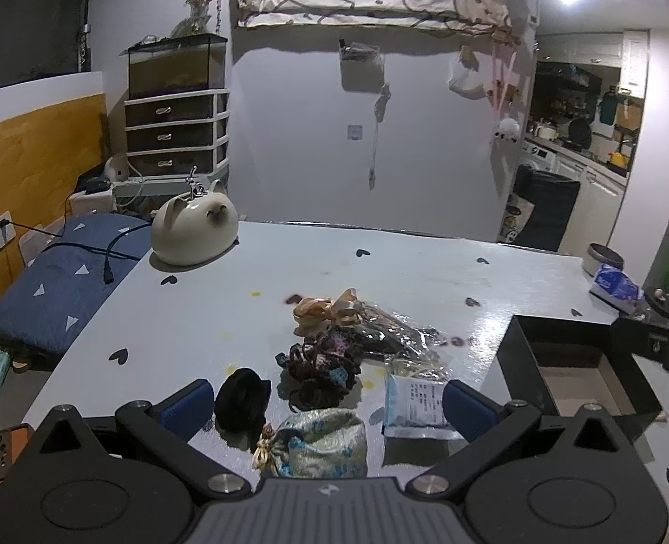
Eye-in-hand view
need distance the spot at pixel (358, 372) to the spot at pixel (163, 248)
I need it in mm. Reply in plain English.
Answer: Just about 404 mm.
What distance separates the spot at pixel (166, 52) from the camera (mm)? Reply in plain English.
Answer: 869 mm from the camera.
What's the depth to the spot at pixel (445, 180) (mm)? Reply in plain English.
Answer: The spot at pixel (445, 180) sits about 1286 mm away.
For this image, is the camera closer to the spot at pixel (540, 309) or not, when compared with the spot at pixel (534, 379)? Answer yes or no.
Answer: no
